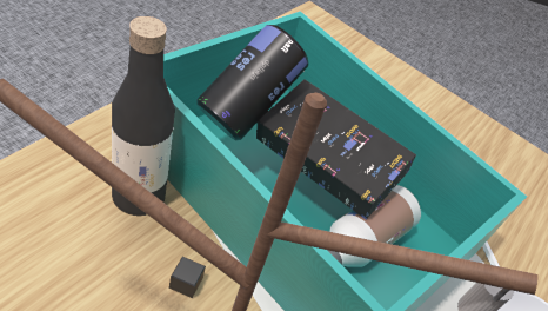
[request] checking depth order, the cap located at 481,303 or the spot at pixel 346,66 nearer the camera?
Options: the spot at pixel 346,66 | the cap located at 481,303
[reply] the cap located at 481,303
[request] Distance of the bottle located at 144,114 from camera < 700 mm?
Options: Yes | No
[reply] Yes
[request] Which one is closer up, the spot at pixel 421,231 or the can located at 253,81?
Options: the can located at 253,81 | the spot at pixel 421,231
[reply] the can located at 253,81
